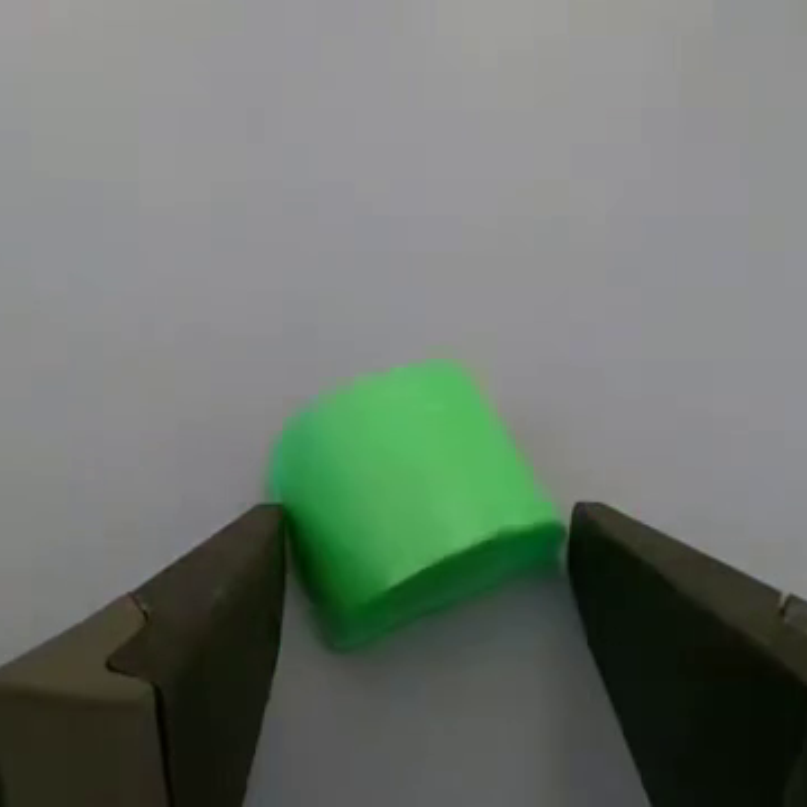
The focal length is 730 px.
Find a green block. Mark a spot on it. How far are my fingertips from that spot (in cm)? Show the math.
Where the fingertips would meet: at (427, 531), depth ≈ 10.9 cm
Green block: at (411, 494), depth ≈ 9.3 cm
Ahead = object depth - fingertip depth = 9.3 - 10.9 = -1.6 cm
Right of the fingertips ≈ -0.4 cm
Down from the fingertips ≈ -0.7 cm
Distance = √(ahead² + right² + down²) = √((-1.6)² + (-0.4)² + (-0.7)²) = 1.8 cm
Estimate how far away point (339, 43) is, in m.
0.189
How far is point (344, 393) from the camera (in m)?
0.103
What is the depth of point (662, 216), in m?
0.155
